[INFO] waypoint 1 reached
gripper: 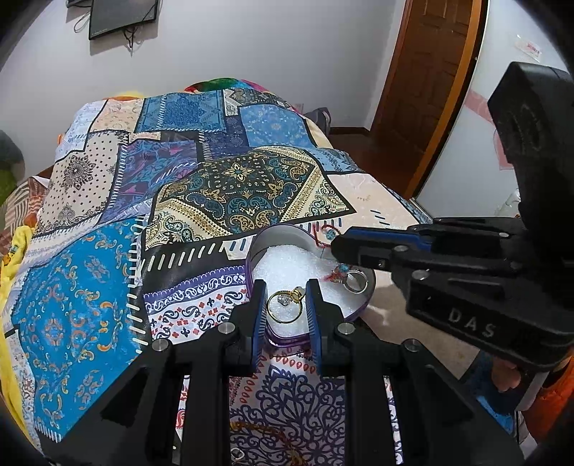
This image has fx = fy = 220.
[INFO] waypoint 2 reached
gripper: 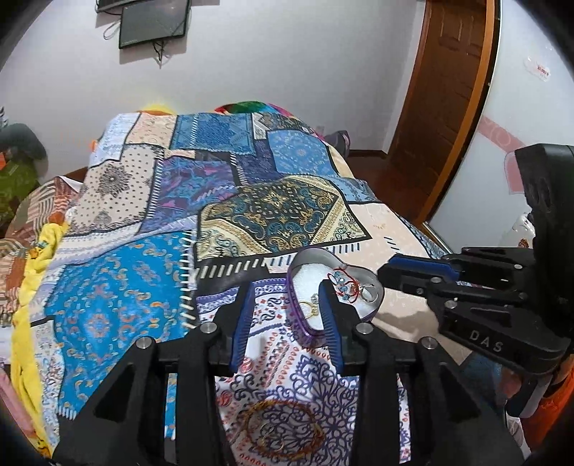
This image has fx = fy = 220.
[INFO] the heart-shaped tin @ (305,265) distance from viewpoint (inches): 9
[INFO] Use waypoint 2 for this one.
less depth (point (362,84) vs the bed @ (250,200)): bed @ (250,200)
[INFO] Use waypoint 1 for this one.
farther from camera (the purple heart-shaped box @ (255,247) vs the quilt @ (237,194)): quilt
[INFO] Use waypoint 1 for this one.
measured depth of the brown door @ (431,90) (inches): 48
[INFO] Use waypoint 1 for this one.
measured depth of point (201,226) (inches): 8
